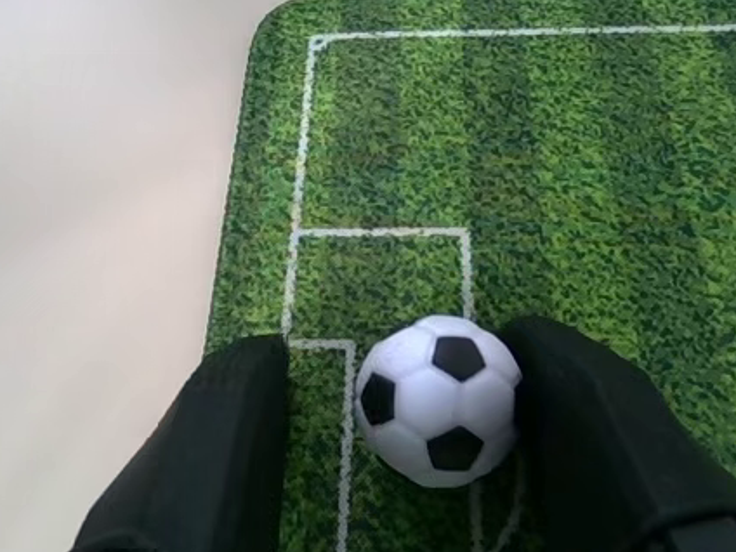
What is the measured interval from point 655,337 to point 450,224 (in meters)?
0.04

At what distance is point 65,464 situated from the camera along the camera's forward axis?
10.5 centimetres

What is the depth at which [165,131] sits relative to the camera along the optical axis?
137mm

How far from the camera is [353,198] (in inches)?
4.83

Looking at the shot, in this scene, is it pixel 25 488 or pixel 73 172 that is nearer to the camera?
pixel 25 488

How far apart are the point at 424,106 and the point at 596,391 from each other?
0.08m

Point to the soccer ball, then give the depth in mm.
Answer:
(440, 401), 82 mm

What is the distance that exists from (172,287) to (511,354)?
2.39 inches

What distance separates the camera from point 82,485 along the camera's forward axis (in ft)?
0.34

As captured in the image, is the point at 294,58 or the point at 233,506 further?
the point at 294,58

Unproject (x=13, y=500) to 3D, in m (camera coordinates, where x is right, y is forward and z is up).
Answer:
(-0.054, 0.103, -0.034)

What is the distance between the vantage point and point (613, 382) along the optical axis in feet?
0.24

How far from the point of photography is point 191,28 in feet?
0.50

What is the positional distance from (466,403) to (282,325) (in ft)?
0.13

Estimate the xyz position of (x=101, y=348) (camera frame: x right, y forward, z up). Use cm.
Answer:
(-4.4, 11.4, -1.2)

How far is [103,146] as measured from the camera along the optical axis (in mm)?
136

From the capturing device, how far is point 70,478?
0.10 m

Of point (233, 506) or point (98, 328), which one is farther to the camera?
point (98, 328)
